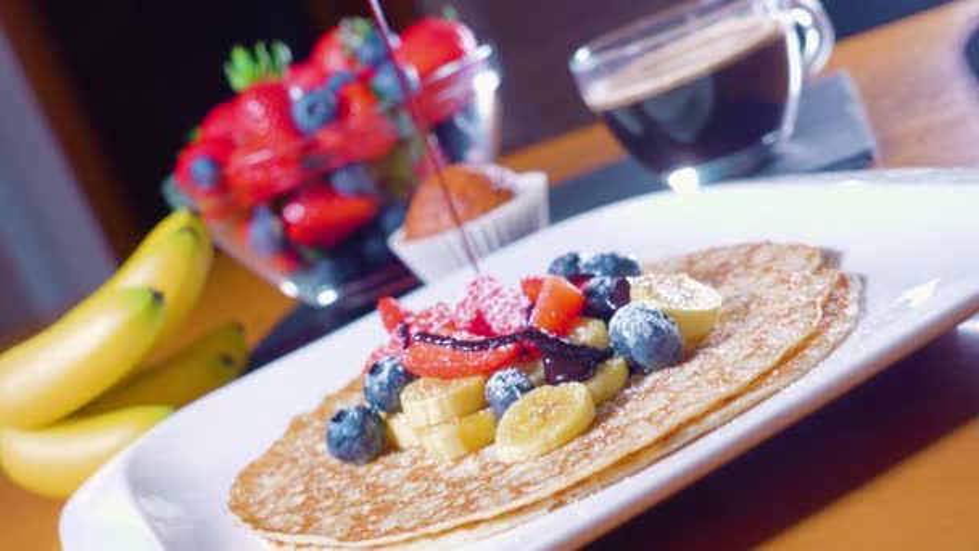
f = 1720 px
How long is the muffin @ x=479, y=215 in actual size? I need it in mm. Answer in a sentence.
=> From one end to the other, the muffin @ x=479, y=215 is roughly 75 millimetres.
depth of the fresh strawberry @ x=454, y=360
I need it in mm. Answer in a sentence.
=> The image puts the fresh strawberry @ x=454, y=360 at a depth of 557 millimetres.
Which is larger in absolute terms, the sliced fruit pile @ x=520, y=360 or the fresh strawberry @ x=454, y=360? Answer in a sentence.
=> For the sliced fruit pile @ x=520, y=360 versus the fresh strawberry @ x=454, y=360, the larger object is the sliced fruit pile.
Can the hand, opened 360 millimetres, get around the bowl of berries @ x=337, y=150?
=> yes
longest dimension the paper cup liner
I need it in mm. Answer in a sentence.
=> The longest measurement of the paper cup liner is around 69 millimetres.
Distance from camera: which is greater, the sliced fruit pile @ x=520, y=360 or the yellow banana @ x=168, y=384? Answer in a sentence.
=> Depth comparison of the sliced fruit pile @ x=520, y=360 and the yellow banana @ x=168, y=384: the farther is the yellow banana.
